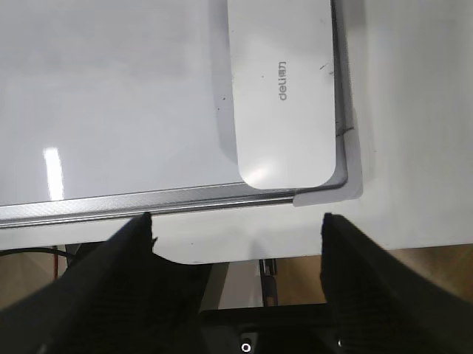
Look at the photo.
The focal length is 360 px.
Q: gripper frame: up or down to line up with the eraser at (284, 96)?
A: up
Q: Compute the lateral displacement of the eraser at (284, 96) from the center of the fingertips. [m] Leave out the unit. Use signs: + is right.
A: 0.032
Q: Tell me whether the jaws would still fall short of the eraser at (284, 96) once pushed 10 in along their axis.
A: No
